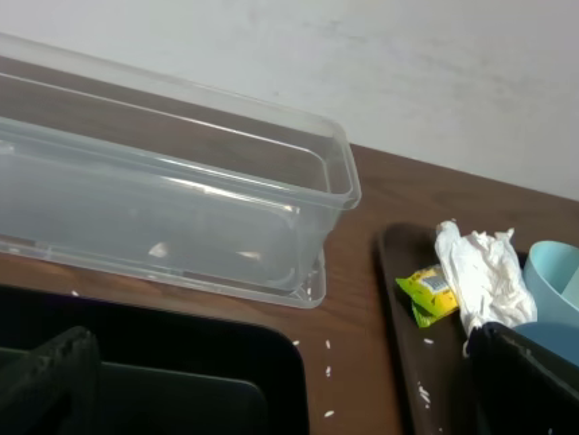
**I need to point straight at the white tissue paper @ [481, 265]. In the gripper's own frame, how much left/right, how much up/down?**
right 16.7 cm, down 14.2 cm

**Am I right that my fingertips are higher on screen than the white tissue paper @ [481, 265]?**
no

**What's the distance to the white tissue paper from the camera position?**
36.4 cm

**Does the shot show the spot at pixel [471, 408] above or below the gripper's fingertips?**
below

